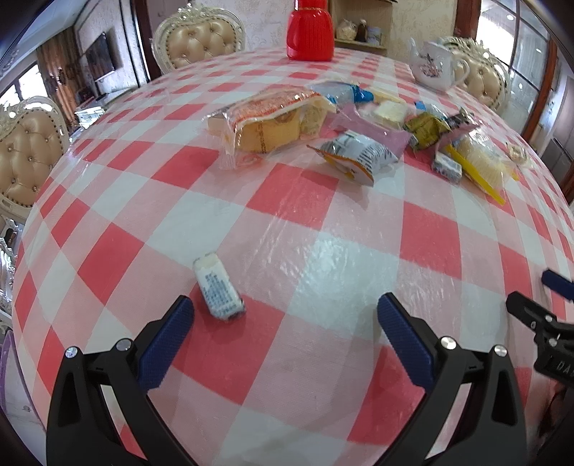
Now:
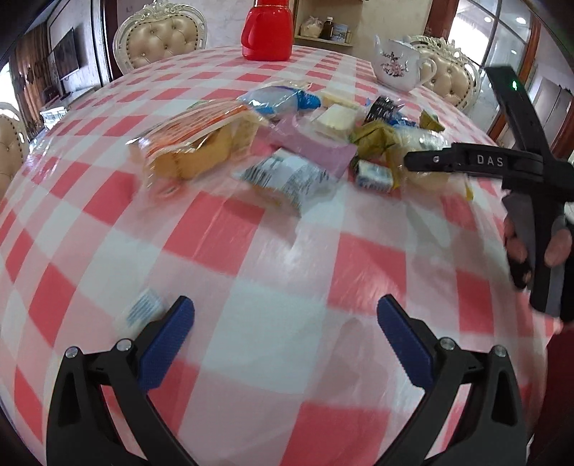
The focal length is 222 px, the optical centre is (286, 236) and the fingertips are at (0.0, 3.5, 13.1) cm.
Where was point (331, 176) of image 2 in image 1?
[393, 154]
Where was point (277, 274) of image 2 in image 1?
[356, 229]
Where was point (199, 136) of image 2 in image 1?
[281, 112]
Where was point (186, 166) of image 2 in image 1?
[267, 139]
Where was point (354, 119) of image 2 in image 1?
[405, 112]
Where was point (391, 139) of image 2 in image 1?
[443, 127]
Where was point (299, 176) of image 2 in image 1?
[369, 151]
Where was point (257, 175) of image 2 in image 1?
[332, 149]
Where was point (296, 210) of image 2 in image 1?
[369, 178]
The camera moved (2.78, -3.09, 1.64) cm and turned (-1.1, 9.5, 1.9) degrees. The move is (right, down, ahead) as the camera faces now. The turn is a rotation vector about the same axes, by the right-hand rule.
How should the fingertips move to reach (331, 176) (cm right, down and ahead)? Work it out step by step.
Match in image 1: (393, 154)
Lens distortion: too large to triangulate
Depth by eye ≈ 17.2 cm
Right of the camera ≈ 3.7 cm
Down from the camera ≈ -4.9 cm
Offset = (right, down, depth) - fingertips = (3.7, -4.9, 17.2) - (0.0, 3.5, 13.1) = (3.7, -8.4, 4.1) cm
Between the fingers? no
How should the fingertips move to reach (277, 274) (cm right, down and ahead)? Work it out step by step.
Match in image 1: (356, 229)
Lens distortion: small
Corrected for the turn = (356, 229) rotated by (1.1, -9.5, -1.9) degrees = (317, 223)
Shift in y = 223 - 274 = -51 px
Pixels from centre = 223 - 236 = -13 px
Depth = (focal length · move down - pixels from centre · move ahead) / shift = (222 · (-3.09) - (-13) · 1.64) / (-51) = (-685.98 - (-21.32)) / (-51) = -664.66 / (-51) = 13.0 cm
Right of the camera = (x - centre x) · depth / focal length = (277 - 286) · 13.0 / 222 = -0.5 cm
Down from the camera = (y - centre y) · depth / focal length = (274 - 236) · 13.0 / 222 = 2.2 cm
Offset = (right, down, depth) - fingertips = (-0.5, 2.2, 13.0) - (0.0, 3.5, 13.1) = (-0.5, -1.3, -0.1) cm
Between the fingers? maybe
